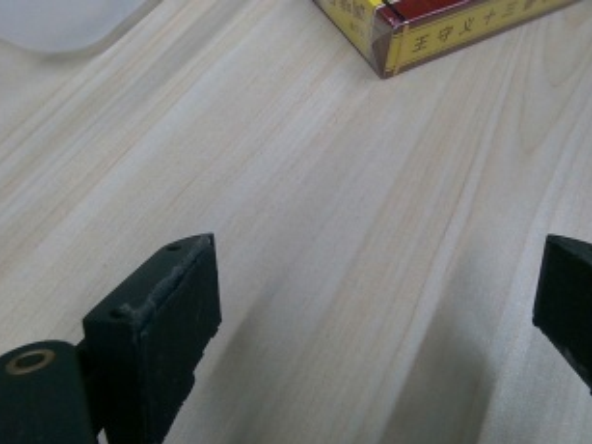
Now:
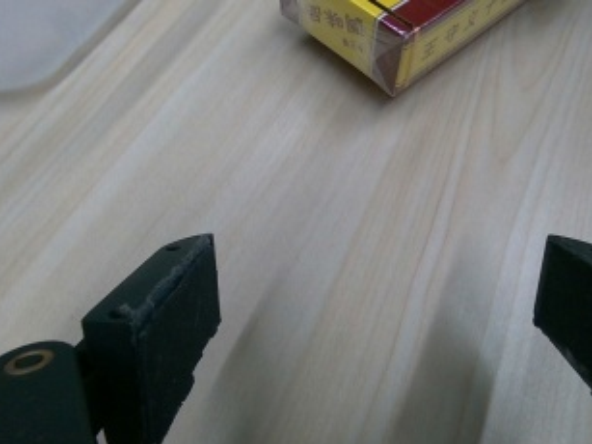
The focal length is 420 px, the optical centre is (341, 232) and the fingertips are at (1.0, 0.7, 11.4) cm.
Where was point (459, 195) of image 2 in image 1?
[483, 182]
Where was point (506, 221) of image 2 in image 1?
[528, 210]
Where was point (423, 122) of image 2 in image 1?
[452, 108]
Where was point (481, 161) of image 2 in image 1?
[507, 149]
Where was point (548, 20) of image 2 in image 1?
[580, 22]
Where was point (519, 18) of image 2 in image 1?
[552, 20]
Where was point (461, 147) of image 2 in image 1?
[488, 135]
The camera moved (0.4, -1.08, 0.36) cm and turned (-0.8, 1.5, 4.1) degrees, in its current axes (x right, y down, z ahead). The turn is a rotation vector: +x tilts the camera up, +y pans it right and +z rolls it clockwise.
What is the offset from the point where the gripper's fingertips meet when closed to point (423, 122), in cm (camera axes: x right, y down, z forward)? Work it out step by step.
Same point in image 1: (452, 108)
Lens distortion: small
Corrected for the turn = (452, 108) rotated by (0.8, -1.5, -4.1) degrees = (431, 95)
Shift in y = 95 - 122 = -27 px
Pixels from centre = 95 - 232 = -137 px
Depth = (focal length * move down - pixels from centre * move ahead) / shift = (420 * (-1.08) - (-137) * 0.36) / (-27) = (-453.6 - (-49.32)) / (-27) = -404.28 / (-27) = 15.0 cm
Right of the camera = (x - centre x) * depth / focal length = (423 - 341) * 15.0 / 420 = 2.9 cm
Down from the camera = (y - centre y) * depth / focal length = (122 - 232) * 15.0 / 420 = -3.9 cm
Offset = (right, down, depth) - fingertips = (2.9, -3.9, 15.0) - (1.0, 0.7, 11.4) = (1.9, -4.6, 3.6) cm
Is that point where the fingertips would close? no
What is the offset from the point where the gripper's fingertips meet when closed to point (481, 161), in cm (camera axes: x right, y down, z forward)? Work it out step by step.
Same point in image 1: (507, 149)
Lens distortion: small
Corrected for the turn = (507, 149) rotated by (0.8, -1.5, -4.1) degrees = (488, 133)
Shift in y = 133 - 161 = -28 px
Pixels from centre = 133 - 232 = -99 px
Depth = (focal length * move down - pixels from centre * move ahead) / shift = (420 * (-1.08) - (-99) * 0.36) / (-28) = (-453.6 - (-35.64)) / (-28) = -417.96 / (-28) = 14.9 cm
Right of the camera = (x - centre x) * depth / focal length = (481 - 341) * 14.9 / 420 = 5.0 cm
Down from the camera = (y - centre y) * depth / focal length = (161 - 232) * 14.9 / 420 = -2.5 cm
Offset = (right, down, depth) - fingertips = (5.0, -2.5, 14.9) - (1.0, 0.7, 11.4) = (4.0, -3.2, 3.5) cm
Is that point where the fingertips would close? no
